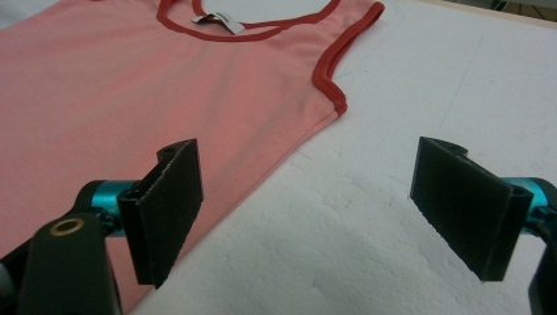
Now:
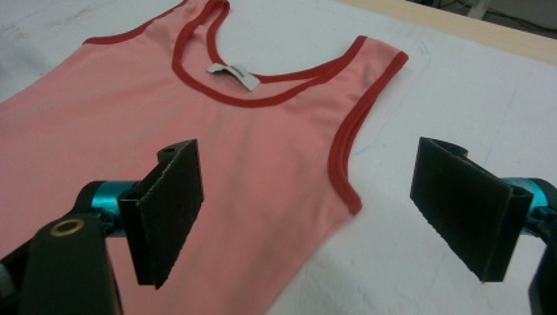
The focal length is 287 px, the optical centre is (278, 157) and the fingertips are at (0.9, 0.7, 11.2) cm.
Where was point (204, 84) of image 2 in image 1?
[188, 28]
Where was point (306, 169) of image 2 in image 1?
[291, 84]
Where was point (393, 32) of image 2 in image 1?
out of view
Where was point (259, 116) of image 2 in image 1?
[242, 48]
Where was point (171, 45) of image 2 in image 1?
[156, 3]
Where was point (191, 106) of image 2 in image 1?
[174, 44]
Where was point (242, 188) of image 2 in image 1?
[226, 98]
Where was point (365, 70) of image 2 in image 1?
[344, 19]
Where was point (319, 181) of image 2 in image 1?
[304, 90]
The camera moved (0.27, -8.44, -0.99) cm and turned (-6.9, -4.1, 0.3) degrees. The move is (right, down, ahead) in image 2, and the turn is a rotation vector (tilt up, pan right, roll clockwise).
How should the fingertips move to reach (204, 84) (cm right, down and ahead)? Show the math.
Same point in image 1: (188, 28)
Lens distortion: small
Without the rotation = (188, 28) rotated by (6.9, 4.1, -0.3) degrees = (204, -12)
Parallax in y = -12 - 84 = -96 px
Pixels from centre = -12 - 157 = -169 px
Depth = (focal length × move down - pixels from centre × move ahead) / parallax = (287 × (-8.44) - (-169) × (-0.99)) / (-96) = (-2422.28 - 167.31) / (-96) = -2589.59 / (-96) = 27.0 cm
Right of the camera = (x - centre x) × depth / focal length = (204 - 278) × 27.0 / 287 = -7.0 cm
Down from the camera = (y - centre y) × depth / focal length = (84 - 157) × 27.0 / 287 = -6.9 cm
From the fingertips = (right, down, depth) - fingertips = (-7.0, -6.9, 27.0) - (0.9, 0.7, 11.2) = (-7.9, -7.6, 15.8) cm
Between the fingers? no
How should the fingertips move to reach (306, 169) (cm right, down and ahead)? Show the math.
Same point in image 1: (291, 84)
Lens distortion: small
Without the rotation = (291, 84) rotated by (6.9, 4.1, -0.3) degrees = (312, 45)
Parallax in y = 45 - 169 = -124 px
Pixels from centre = 45 - 157 = -112 px
Depth = (focal length × move down - pixels from centre × move ahead) / parallax = (287 × (-8.44) - (-112) × (-0.99)) / (-124) = (-2422.28 - 110.88) / (-124) = -2533.16 / (-124) = 20.4 cm
Right of the camera = (x - centre x) × depth / focal length = (306 - 278) × 20.4 / 287 = 2.0 cm
Down from the camera = (y - centre y) × depth / focal length = (169 - 157) × 20.4 / 287 = 0.9 cm
From the fingertips = (right, down, depth) - fingertips = (2.0, 0.9, 20.4) - (0.9, 0.7, 11.2) = (1.1, 0.2, 9.2) cm
Between the fingers? no
